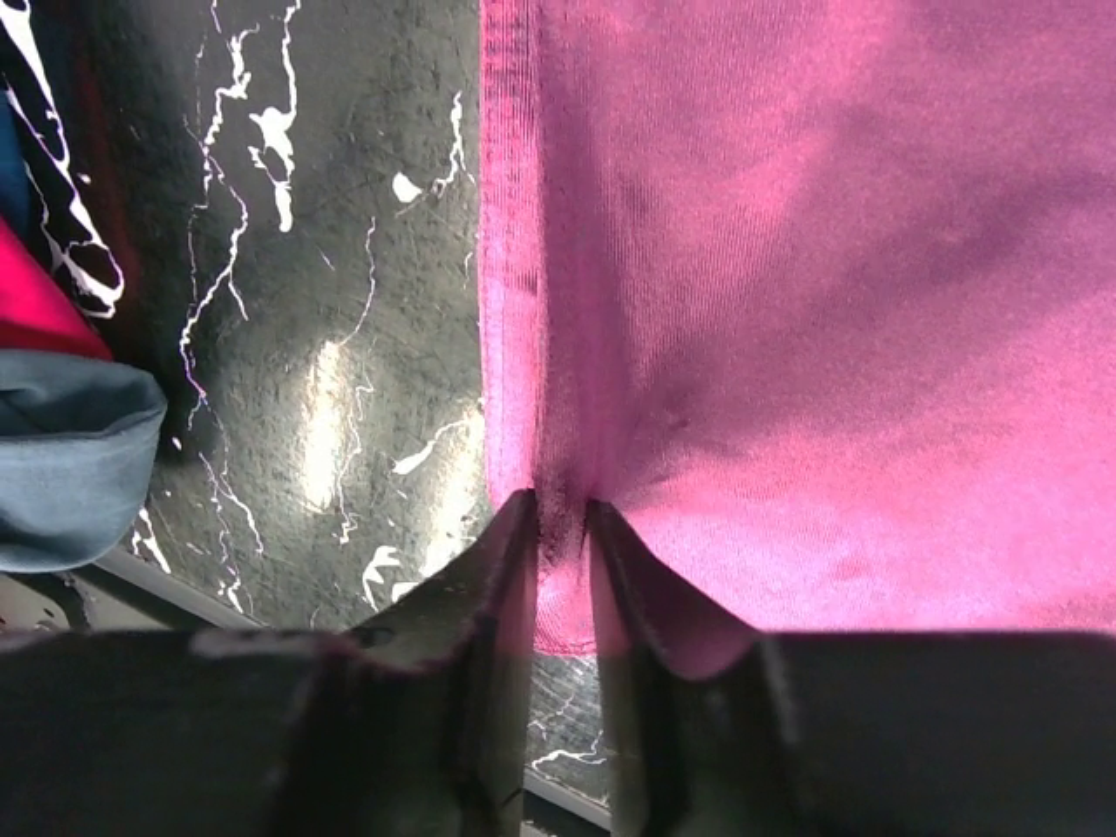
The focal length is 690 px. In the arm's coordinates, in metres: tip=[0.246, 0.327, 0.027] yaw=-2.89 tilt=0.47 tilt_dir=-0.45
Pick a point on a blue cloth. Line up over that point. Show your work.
Blue cloth: at (79, 417)
Going straight down, the gripper lands at: (557, 514)
Error right in the picture ≈ -0.141 m
Error up in the picture ≈ -0.001 m
Picture right, in the arm's axes = (cos(yaw), sin(yaw)) = (cos(-2.89), sin(-2.89)) = (-0.969, -0.249)
Picture up, in the arm's axes = (-sin(yaw), cos(yaw)) = (0.249, -0.969)
Move = error right × picture right + error up × picture up = -0.141 × (-0.969, -0.249) + (-0.001) × (0.249, -0.969) = (0.136, 0.036) m
New position = tip + move = (0.246, 0.327) + (0.136, 0.036) = (0.382, 0.363) m
Length of the move = √(0.136² + 0.036²) = 0.141 m
Lined up before the move (within 0.02 m)? 0.141 ≥ 0.02, so no
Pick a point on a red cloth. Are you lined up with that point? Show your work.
Red cloth: at (40, 321)
Going straight down, the gripper lands at: (557, 514)
Error right in the picture ≈ -0.147 m
Error up in the picture ≈ 0.025 m
Picture right, in the arm's axes = (cos(yaw), sin(yaw)) = (cos(-2.89), sin(-2.89)) = (-0.969, -0.249)
Picture up, in the arm's axes = (-sin(yaw), cos(yaw)) = (0.249, -0.969)
Move = error right × picture right + error up × picture up = -0.147 × (-0.969, -0.249) + 0.025 × (0.249, -0.969) = (0.149, 0.012) m
New position = tip + move = (0.246, 0.327) + (0.149, 0.012) = (0.395, 0.339) m
Length of the move = √(0.149² + 0.012²) = 0.149 m
Lined up (within 0.02 m)? 0.149 ≥ 0.02, so no
